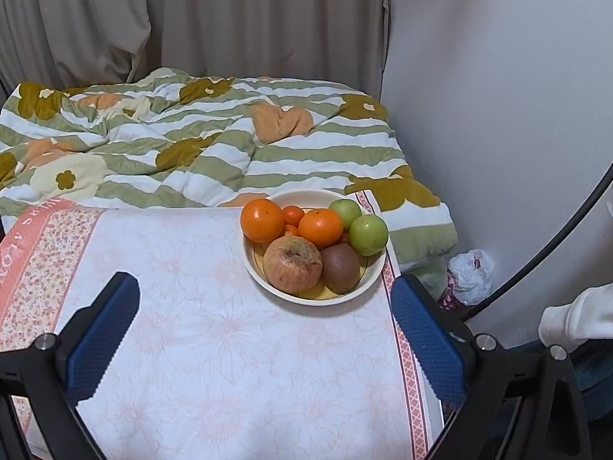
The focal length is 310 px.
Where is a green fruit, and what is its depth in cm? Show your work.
Position in the image: (369, 230)
Opposite edges: (354, 249), (383, 220)
Span in the image = √((383 − 354)² + (249 − 220)²) = 41 px
True span ≈ 5.2 cm
Distance = focal length × true span ÷ span in the image = 310 × 5.2 ÷ 41 = 39.3 cm
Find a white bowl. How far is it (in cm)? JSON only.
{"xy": [306, 199], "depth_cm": 47.6}
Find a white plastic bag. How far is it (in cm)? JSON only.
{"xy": [472, 270], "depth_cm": 66.4}
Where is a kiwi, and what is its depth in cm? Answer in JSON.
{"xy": [339, 259], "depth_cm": 36.3}
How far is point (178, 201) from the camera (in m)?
0.718
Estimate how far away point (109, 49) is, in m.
1.227
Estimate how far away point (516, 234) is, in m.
0.551
